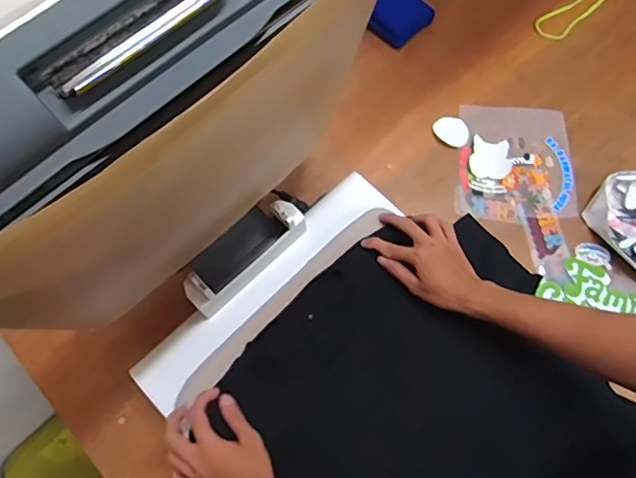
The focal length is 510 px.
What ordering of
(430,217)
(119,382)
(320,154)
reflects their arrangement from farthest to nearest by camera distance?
1. (320,154)
2. (119,382)
3. (430,217)

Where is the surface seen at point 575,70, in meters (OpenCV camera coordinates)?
(0.481, -0.314, 0.920)

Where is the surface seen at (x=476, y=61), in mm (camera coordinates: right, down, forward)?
(298, -332, 935)

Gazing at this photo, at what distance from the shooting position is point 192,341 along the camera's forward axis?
719mm

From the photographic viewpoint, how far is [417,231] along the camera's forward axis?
663mm

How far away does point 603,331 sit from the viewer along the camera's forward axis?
495mm

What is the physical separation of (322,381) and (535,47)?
72.8 cm

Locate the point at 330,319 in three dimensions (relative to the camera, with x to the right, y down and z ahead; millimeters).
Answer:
(17, 106, 674)

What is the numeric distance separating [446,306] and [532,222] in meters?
0.291

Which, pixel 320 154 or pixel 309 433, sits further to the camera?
pixel 320 154

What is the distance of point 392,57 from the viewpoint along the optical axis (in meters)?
0.932

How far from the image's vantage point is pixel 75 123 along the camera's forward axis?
0.909 feet

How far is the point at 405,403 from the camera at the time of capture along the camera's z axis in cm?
71.3

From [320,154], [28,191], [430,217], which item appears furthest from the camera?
[320,154]

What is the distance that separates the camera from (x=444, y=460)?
0.715 metres

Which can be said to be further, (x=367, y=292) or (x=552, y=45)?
(x=552, y=45)

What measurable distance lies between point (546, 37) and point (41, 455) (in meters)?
1.440

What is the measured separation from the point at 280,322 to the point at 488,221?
1.259ft

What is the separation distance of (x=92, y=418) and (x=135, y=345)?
0.366 feet

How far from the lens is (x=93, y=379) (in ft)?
2.382

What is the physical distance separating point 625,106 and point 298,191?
61.2cm

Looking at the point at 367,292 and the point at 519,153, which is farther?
the point at 519,153

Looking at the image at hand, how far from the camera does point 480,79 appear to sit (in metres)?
0.923
